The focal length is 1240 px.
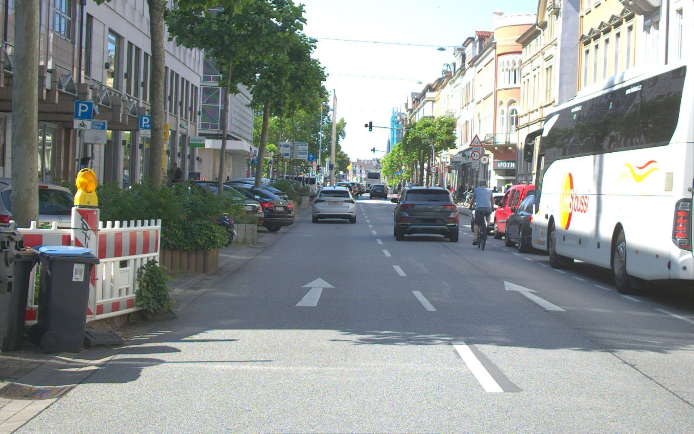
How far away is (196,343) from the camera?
12.0 meters

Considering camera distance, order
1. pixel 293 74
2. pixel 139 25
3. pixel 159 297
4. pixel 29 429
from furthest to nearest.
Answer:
pixel 139 25 > pixel 293 74 > pixel 159 297 > pixel 29 429

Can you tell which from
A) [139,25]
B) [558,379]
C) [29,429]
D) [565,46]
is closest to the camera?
[29,429]

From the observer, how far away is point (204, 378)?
387 inches

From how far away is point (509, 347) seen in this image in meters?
11.9

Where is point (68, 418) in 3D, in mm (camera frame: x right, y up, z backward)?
(-1802, -1338, -8080)

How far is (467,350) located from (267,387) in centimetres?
276

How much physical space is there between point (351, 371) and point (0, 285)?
2890 mm

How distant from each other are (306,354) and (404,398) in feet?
7.35

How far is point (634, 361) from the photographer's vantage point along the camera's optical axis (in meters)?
11.1

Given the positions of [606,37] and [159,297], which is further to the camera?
[606,37]

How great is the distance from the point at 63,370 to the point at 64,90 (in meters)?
24.9

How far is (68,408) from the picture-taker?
8491 millimetres

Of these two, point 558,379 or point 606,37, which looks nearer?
point 558,379

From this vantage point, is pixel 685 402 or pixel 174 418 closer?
pixel 174 418

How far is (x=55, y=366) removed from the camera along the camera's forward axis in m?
10.4

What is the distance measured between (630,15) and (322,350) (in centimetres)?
4775

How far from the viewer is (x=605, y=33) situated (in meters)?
62.4

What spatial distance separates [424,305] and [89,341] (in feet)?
19.3

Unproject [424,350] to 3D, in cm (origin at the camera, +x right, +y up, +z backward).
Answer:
(75, -128, -1160)

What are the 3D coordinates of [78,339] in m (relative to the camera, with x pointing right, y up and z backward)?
(-2.40, -1.14, -11.20)

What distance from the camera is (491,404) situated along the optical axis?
8796 mm

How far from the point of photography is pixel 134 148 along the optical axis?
61.6 meters
